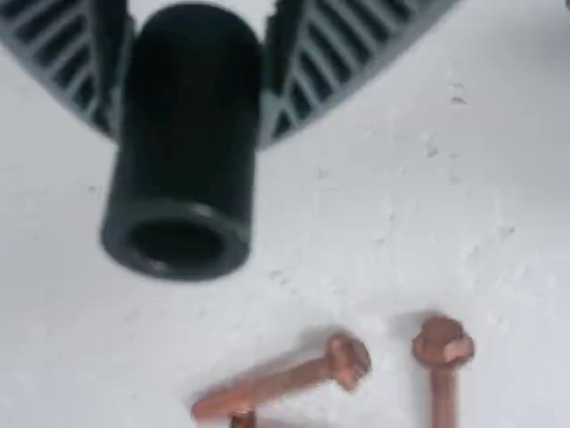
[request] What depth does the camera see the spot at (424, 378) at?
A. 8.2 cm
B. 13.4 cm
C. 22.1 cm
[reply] C. 22.1 cm
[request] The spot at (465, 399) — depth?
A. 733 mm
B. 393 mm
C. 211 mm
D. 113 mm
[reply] C. 211 mm
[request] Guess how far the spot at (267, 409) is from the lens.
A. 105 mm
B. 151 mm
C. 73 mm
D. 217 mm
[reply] D. 217 mm
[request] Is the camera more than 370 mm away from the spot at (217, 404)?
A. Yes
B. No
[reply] B. No
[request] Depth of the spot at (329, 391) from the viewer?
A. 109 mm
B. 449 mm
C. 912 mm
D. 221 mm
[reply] D. 221 mm
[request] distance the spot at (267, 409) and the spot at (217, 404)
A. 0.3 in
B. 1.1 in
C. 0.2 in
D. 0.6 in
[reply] B. 1.1 in
